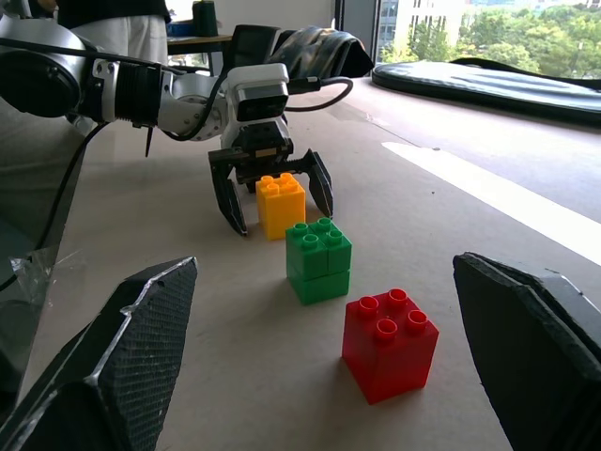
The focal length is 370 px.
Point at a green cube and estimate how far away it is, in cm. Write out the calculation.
Position in the image: (339, 246)
Edge pixels: (323, 218), (344, 270)
Span in the image = √((344 - 323)² + (270 - 218)²) = 56 px
Real span ≈ 3.5 cm
Distance from the camera = focal length · real span / span in the image = 370 · 3.5 / 56 = 23.1 cm
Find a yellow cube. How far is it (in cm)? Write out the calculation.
Position in the image: (280, 196)
Edge pixels: (258, 209), (304, 203)
Span in the image = √((304 - 258)² + (209 - 203)²) = 46 px
Real span ≈ 3.5 cm
Distance from the camera = focal length · real span / span in the image = 370 · 3.5 / 46 = 28.2 cm
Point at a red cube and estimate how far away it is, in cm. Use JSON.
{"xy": [389, 342], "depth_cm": 15.7}
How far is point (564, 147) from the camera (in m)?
0.443
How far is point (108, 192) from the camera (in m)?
0.360
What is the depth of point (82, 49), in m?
0.330
